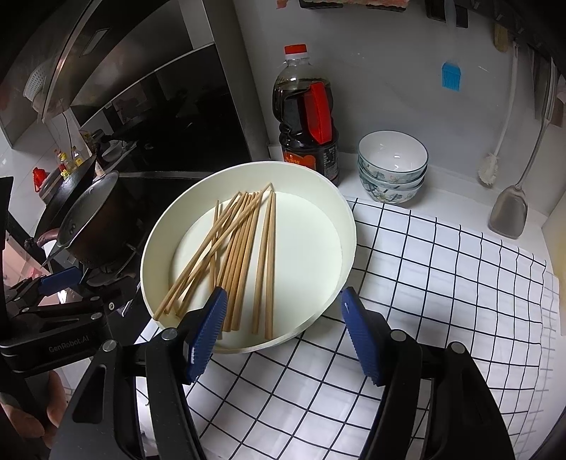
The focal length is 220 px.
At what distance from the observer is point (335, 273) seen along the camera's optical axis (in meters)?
0.266

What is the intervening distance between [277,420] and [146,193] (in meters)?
0.620

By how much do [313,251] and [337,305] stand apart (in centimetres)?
8.0

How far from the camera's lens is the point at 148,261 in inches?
10.54

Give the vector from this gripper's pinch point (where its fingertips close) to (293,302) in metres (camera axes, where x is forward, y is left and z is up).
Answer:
(0.126, -0.009, -0.037)

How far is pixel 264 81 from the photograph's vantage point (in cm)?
33.6

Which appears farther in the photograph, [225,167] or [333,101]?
[225,167]

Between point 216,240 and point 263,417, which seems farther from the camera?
point 216,240

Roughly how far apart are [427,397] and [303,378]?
15.9 cm

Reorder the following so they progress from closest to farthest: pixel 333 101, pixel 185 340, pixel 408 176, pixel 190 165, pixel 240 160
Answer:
pixel 185 340 → pixel 408 176 → pixel 333 101 → pixel 240 160 → pixel 190 165

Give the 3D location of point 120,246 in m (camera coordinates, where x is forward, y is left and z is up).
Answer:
(0.312, 0.296, -0.008)

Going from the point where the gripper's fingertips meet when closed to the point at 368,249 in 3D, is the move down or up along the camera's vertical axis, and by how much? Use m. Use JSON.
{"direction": "up", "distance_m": 0.025}

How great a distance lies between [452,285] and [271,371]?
0.274m

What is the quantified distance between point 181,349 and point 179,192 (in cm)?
49.0

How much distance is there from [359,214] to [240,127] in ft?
0.855

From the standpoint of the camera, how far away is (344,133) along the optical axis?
0.374 metres

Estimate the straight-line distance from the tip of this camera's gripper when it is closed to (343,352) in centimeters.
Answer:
15.3

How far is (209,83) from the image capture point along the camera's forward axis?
288mm

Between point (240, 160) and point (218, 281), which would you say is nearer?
point (218, 281)

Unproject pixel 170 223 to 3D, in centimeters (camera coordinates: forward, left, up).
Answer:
(32.2, 18.6, 2.9)

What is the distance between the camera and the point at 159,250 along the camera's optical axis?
0.299 metres

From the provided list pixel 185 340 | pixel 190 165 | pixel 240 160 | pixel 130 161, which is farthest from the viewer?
pixel 130 161

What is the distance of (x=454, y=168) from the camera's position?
31.0cm

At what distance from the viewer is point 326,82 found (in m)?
0.249

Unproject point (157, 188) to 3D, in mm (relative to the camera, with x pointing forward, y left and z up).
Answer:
(527, 358, 150)

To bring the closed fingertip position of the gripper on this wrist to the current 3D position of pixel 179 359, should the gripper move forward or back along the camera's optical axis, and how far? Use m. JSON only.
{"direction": "back", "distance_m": 0.060}

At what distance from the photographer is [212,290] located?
269 mm
